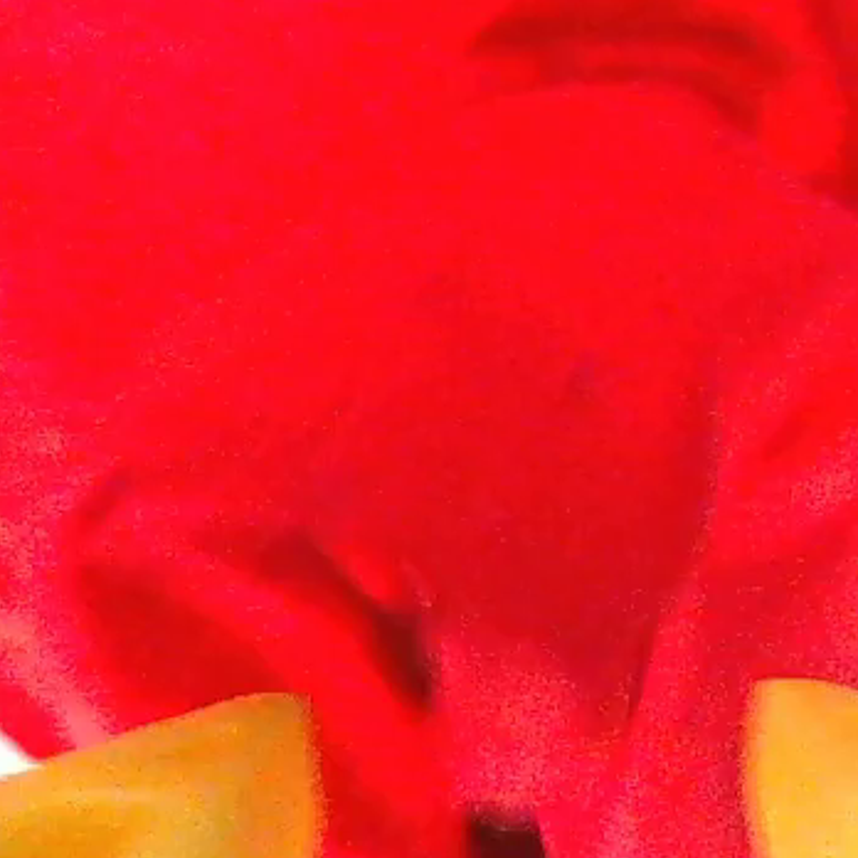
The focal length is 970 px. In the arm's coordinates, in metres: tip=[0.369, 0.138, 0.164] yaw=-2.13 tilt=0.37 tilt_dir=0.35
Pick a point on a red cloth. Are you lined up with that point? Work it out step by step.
Red cloth: pixel (368, 245)
Where the gripper would land: (707, 386)
Offset right in the image: about -0.081 m
Offset up in the image: about 0.034 m
Image right, in the arm's axes = (cos(yaw), sin(yaw)) = (cos(-2.13), sin(-2.13)) = (-0.531, -0.848)
Image up, in the arm's axes = (-sin(yaw), cos(yaw)) = (0.848, -0.531)
Move = offset right * image right + offset up * image up = -0.081 * (-0.531, -0.848) + 0.034 * (0.848, -0.531) = (0.072, 0.051) m
New position = tip + move = (0.369, 0.138) + (0.072, 0.051) = (0.441, 0.189) m
Length of the move = sqrt(0.072^2 + 0.051^2) = 0.088 m
Lined up (within 0.02 m)? 0.088 >= 0.02, so no
